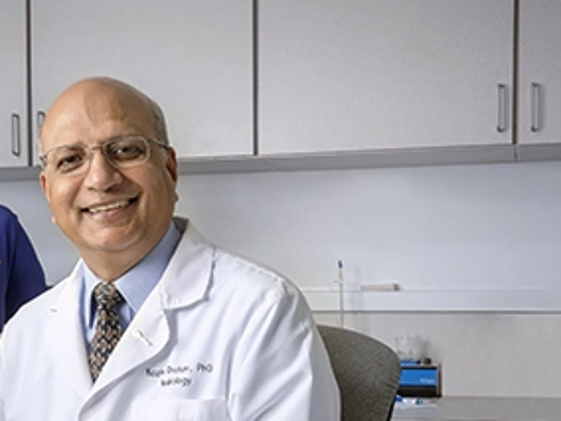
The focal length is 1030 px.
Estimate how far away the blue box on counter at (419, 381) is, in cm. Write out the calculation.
Edges: (399, 379), (441, 379)
True span ≈ 10.7 cm
Apparent span = 441 - 399 = 42 px
Distance from the camera = focal length × true span / apparent span = 1030 × 10.7 / 42 = 262.4 cm
